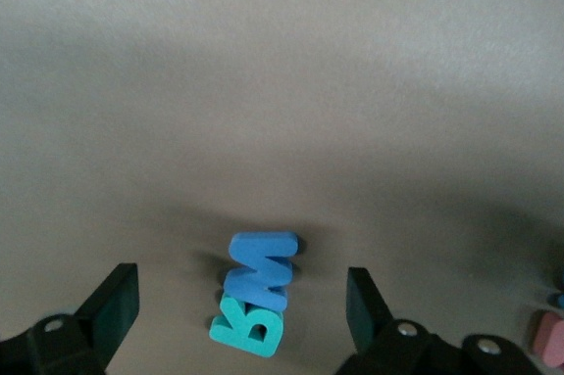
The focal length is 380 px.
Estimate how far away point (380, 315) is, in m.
0.116
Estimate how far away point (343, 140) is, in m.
0.172
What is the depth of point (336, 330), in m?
0.191
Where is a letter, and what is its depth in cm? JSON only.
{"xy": [251, 330], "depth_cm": 19.0}
